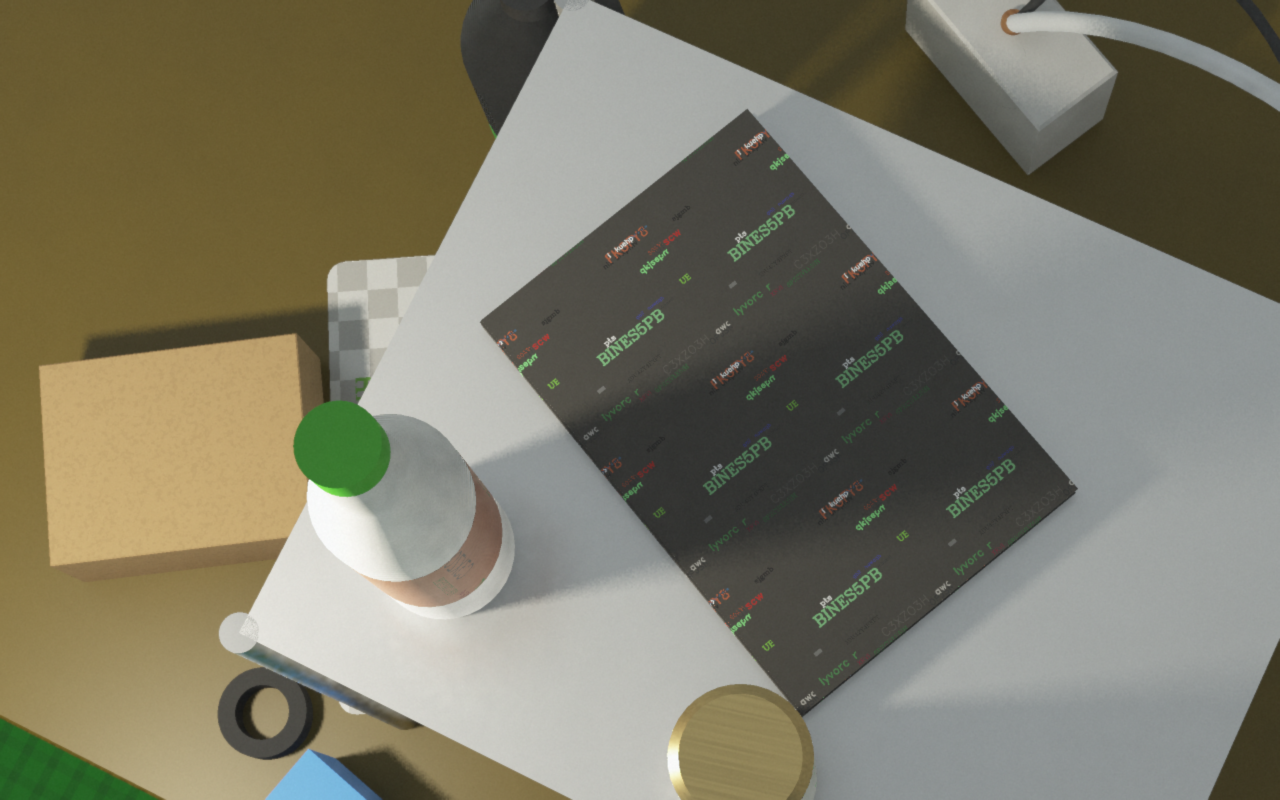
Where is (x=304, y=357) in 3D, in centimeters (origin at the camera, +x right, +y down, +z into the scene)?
(-19.8, -2.5, 144.4)

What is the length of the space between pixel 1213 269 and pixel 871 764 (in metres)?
0.563

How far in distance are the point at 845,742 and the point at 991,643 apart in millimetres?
73

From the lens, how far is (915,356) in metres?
1.035

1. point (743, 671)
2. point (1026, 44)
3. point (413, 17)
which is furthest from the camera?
point (413, 17)

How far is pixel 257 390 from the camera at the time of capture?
142.2 cm

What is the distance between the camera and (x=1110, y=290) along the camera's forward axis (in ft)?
3.430

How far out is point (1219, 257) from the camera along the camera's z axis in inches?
57.64

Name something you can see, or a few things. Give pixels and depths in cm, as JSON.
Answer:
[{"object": "box", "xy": [175, 456], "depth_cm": 141.8}]

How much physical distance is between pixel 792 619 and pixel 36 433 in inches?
25.66

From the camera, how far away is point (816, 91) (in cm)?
150.6

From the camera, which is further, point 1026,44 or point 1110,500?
point 1026,44

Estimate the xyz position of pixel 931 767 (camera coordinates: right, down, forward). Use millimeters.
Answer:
(120, 151, 1009)

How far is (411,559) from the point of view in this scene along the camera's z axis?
0.898 meters

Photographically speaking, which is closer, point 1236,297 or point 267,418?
point 1236,297

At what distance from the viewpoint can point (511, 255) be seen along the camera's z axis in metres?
1.070

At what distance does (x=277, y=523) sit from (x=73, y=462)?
12.7cm

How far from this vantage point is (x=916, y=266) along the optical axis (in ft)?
3.460
